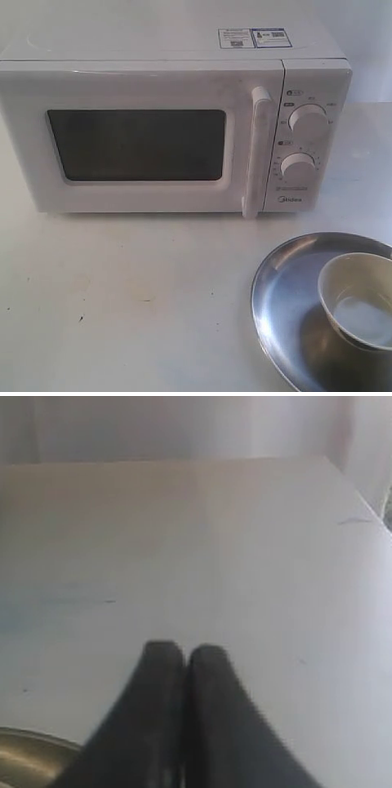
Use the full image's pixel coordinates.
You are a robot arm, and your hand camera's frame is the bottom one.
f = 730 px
Which is the more faraway one, point <63, 708> or point <374, 400>?
Answer: point <374, 400>
What's the distance to point <213, 476> from the camera position?
Answer: ~30.4 inches
Estimate the distance from the camera to point <39, 560>.
Answer: ~23.4 inches
From where this photo was taken, how far away is point <23, 717>?
Answer: ~17.0 inches
